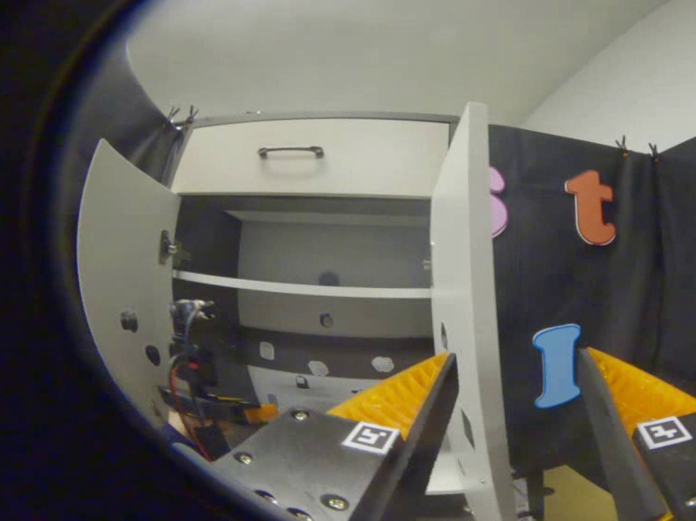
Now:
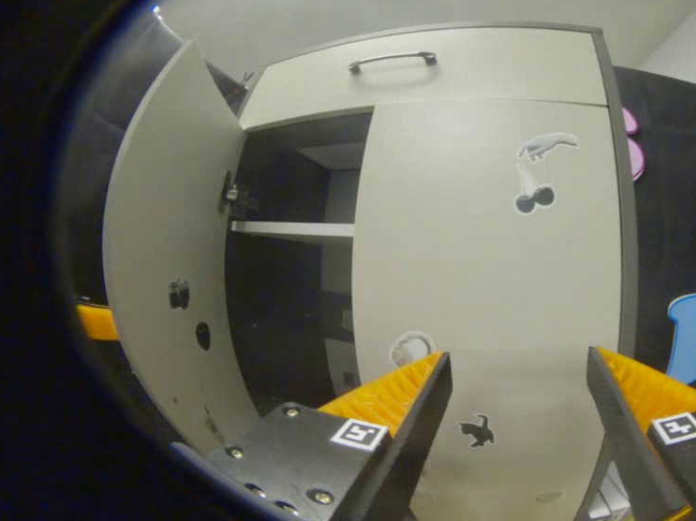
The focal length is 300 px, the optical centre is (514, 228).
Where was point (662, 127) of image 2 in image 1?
[528, 184]
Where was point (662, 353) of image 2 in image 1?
[533, 377]
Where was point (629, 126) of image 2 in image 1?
[496, 186]
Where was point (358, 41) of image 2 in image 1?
[262, 121]
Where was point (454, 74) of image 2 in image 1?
[337, 161]
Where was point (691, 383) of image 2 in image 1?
[569, 402]
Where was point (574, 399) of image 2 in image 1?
hidden
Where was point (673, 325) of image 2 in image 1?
[539, 353]
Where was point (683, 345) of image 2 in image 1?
[552, 370]
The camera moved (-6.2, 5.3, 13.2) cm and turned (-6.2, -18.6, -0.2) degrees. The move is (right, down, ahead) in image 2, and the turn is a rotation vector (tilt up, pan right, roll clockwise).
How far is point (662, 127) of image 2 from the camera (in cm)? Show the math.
Match in image 1: (528, 184)
Lens distortion: too large to triangulate
Depth by eye: about 66.1 cm
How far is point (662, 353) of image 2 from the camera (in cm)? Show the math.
Match in image 1: (533, 377)
Lens distortion: too large to triangulate
Depth by eye: about 61.3 cm
